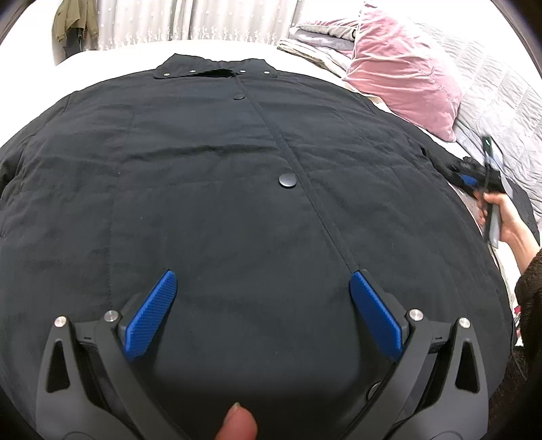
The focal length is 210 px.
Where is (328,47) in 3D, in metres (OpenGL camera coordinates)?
(0.302, 0.784, -0.681)

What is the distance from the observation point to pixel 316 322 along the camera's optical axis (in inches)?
3.76

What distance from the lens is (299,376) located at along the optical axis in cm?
7.7

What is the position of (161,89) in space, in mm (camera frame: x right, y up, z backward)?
(-136, 173, -218)

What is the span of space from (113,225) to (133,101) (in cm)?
18.3

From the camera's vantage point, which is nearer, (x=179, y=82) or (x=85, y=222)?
(x=85, y=222)

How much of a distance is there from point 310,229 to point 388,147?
183 mm

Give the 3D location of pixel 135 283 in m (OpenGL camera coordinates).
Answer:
(-0.065, -0.034, -0.089)

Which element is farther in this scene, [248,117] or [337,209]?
[248,117]

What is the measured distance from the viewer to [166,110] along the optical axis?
0.598 feet

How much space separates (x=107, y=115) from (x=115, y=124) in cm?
2.8

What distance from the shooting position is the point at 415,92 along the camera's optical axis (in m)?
0.410

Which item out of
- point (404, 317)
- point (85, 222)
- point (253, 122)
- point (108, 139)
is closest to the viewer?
point (404, 317)

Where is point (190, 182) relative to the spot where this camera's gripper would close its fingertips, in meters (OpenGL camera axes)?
(-0.048, 0.058, -0.002)

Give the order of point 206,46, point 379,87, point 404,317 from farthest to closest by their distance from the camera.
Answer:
point 206,46
point 379,87
point 404,317

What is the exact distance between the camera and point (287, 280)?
0.107 m

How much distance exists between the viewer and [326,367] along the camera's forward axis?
0.081 m

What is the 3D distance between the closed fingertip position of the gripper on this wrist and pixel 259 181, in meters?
0.062

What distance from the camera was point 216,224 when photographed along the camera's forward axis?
0.390 ft

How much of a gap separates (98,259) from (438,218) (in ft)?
0.922

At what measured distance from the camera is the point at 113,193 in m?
0.113

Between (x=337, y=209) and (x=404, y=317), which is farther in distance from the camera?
(x=337, y=209)

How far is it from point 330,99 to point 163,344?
0.352 metres

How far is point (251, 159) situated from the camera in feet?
0.513

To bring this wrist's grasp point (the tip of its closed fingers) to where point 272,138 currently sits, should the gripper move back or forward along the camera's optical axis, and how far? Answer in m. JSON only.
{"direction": "forward", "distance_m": 0.045}

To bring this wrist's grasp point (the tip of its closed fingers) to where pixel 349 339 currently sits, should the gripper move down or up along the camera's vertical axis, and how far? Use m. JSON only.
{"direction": "down", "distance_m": 0.031}

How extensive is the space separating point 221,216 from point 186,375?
9.0 cm
